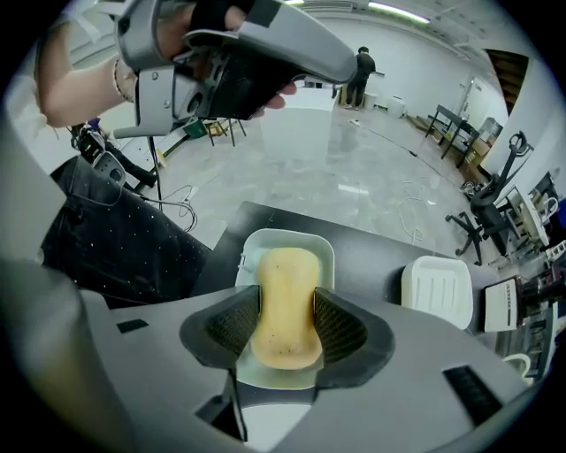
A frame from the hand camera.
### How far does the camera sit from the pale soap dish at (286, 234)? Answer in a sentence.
Its depth is about 0.13 meters.

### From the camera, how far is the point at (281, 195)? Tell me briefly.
About 1.20 meters from the camera.

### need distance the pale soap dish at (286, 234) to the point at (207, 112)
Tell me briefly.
Straight line: 0.14 meters.

